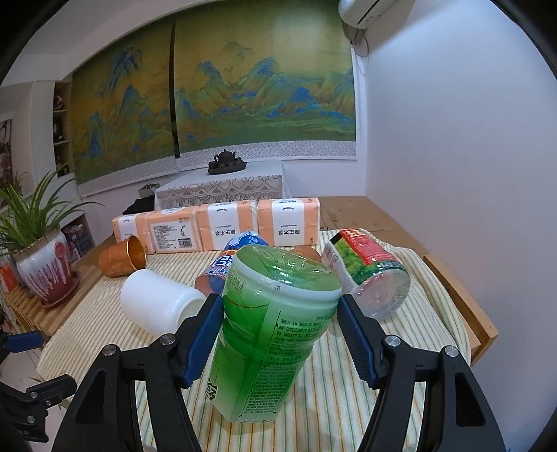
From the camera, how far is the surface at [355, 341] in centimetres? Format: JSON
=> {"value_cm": 8.1}
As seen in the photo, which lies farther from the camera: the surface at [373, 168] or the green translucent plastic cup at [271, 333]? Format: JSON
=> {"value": "surface at [373, 168]"}
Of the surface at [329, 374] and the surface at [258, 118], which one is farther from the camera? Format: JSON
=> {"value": "surface at [258, 118]"}
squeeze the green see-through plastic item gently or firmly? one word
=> gently
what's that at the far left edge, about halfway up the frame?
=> potted plant
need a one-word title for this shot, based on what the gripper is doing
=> Grasping
